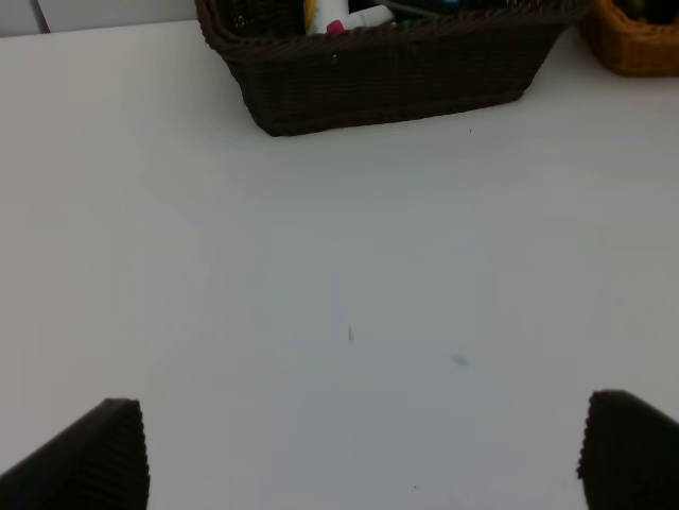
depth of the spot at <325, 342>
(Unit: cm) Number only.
42.5

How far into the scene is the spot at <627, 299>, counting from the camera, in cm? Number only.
45.4

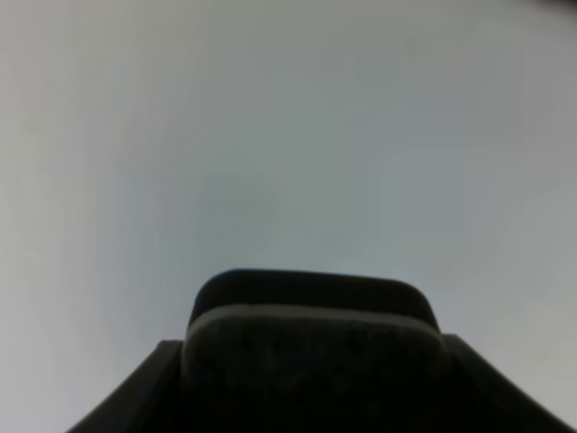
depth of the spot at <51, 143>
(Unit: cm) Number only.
19.9

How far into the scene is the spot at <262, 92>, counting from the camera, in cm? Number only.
20.6

